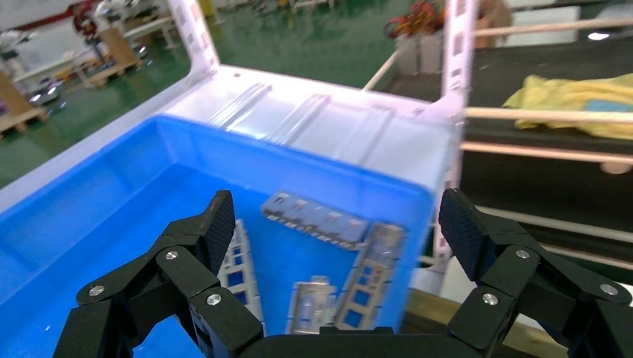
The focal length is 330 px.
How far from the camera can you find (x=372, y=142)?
0.475 meters

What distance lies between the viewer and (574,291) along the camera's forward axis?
3.67 inches

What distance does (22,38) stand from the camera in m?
3.553

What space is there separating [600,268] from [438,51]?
35.68 inches

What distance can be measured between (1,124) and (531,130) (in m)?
4.654

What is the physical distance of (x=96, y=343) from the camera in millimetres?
74

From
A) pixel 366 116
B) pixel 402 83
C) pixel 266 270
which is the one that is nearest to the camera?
pixel 266 270

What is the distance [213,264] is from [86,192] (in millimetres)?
315

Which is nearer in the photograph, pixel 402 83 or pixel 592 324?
pixel 592 324

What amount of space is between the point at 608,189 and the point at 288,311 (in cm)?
134.4

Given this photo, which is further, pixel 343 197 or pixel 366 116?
pixel 366 116

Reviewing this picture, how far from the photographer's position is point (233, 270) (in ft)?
0.974

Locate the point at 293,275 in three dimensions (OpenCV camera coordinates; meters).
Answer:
(-0.023, 0.090, 0.314)

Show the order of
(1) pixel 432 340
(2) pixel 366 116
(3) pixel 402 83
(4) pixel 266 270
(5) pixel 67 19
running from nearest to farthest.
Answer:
(1) pixel 432 340
(4) pixel 266 270
(2) pixel 366 116
(3) pixel 402 83
(5) pixel 67 19

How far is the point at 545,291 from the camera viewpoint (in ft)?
0.319

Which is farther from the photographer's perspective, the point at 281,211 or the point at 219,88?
the point at 219,88

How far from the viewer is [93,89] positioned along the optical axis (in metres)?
3.924

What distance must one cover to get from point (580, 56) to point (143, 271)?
1.528 metres

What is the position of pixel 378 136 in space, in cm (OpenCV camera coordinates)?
(9.2, -6.9, 48.3)

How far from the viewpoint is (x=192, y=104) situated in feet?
1.956

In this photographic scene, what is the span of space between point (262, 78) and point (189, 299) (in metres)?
0.594

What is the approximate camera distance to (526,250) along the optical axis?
105mm

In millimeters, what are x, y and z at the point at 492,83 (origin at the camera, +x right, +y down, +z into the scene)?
(610, -346, 1124)
